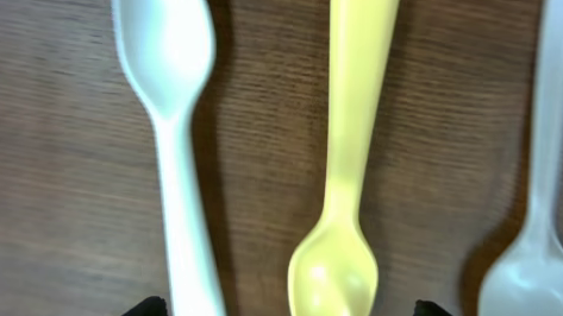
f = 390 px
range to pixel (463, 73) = 12.8 cm
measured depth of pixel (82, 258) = 16.4 cm
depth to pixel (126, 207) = 15.5 cm
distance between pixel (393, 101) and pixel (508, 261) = 7.2 cm
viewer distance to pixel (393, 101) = 13.3 cm
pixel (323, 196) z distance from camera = 14.4 cm
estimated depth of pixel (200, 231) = 14.9 cm
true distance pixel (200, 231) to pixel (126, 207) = 3.3 cm
